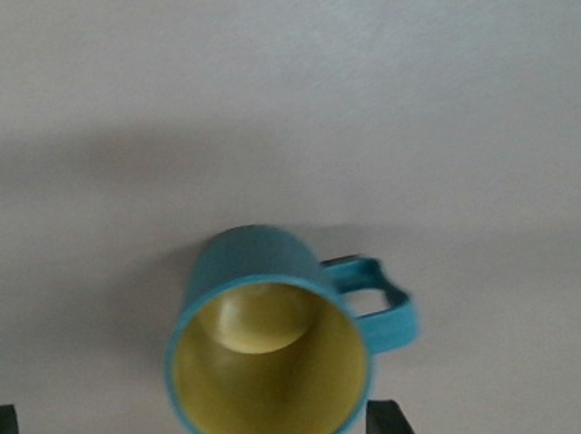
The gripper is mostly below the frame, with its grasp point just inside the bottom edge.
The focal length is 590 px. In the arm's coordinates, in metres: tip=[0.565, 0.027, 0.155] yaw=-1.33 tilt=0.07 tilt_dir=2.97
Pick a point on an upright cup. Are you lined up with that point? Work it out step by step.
Upright cup: pixel (273, 344)
Spot straight below the gripper: (217, 259)
Error right in the picture: about 0.031 m
Error up in the picture: about -0.050 m
Picture right, in the arm's axes = (cos(yaw), sin(yaw)) = (cos(-1.33), sin(-1.33)) = (0.238, -0.971)
Picture up, in the arm's axes = (-sin(yaw), cos(yaw)) = (0.971, 0.238)
Move = error right * picture right + error up * picture up = 0.031 * (0.238, -0.971) + (-0.050) * (0.971, 0.238) = (-0.041, -0.042) m
Goal = tip + move = (0.565, 0.027) + (-0.041, -0.042) = (0.524, -0.015) m
Distance to move = sqrt((-0.041)^2 + (-0.042)^2) = 0.059 m
Lined up (within 0.02 m)? 0.059 >= 0.02, so no
